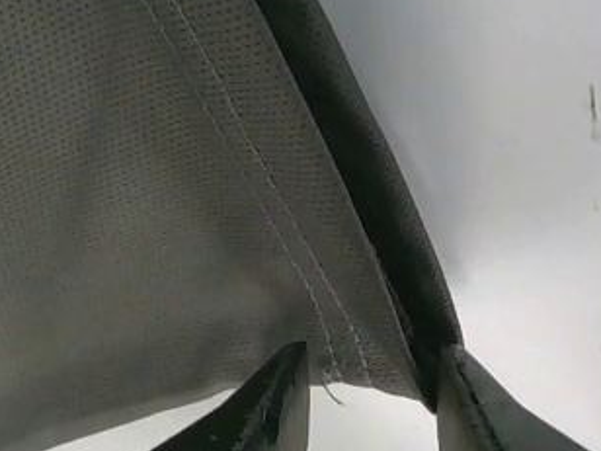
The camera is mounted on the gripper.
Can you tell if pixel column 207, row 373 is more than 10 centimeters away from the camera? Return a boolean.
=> True
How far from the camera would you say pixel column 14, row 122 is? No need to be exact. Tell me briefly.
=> Its depth is about 14 centimeters.
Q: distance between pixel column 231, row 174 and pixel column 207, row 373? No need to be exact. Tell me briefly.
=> Close to 6 centimeters.
